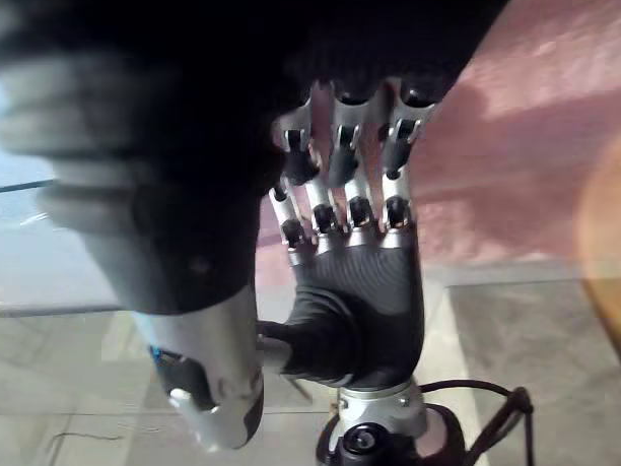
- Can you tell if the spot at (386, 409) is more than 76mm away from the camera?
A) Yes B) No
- A
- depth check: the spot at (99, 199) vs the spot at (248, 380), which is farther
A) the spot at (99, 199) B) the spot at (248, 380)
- B
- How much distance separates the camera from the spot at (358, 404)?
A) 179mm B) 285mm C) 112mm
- A
